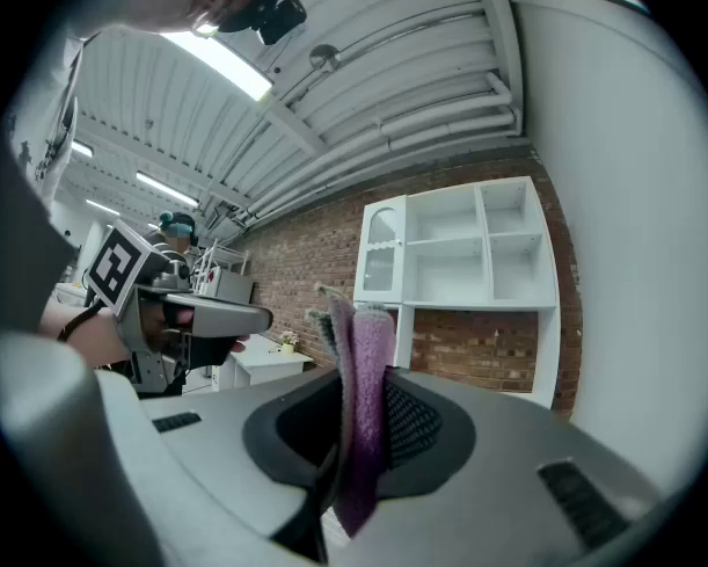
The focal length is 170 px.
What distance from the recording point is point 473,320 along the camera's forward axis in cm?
90.8

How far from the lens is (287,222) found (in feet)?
7.837

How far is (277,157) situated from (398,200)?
73.28 inches

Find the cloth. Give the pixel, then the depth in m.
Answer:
(367,333), 0.098 m

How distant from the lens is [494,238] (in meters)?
0.671

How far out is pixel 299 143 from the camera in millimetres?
1467

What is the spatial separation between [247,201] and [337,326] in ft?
11.811

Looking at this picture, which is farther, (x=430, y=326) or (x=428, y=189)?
(x=428, y=189)

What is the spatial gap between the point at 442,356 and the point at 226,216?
4055mm

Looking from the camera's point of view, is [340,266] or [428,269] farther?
[340,266]

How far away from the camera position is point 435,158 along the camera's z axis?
1271mm

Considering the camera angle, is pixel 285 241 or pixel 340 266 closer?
pixel 340 266

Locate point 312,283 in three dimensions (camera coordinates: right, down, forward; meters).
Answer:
(-0.428, 0.001, 1.771)

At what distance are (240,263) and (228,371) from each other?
224.7cm

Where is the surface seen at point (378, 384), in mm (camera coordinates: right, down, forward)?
(13, 56, 89)

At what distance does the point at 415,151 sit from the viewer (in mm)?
1221

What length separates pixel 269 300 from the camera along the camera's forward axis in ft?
7.196

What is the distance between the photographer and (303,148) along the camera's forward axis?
5.051ft
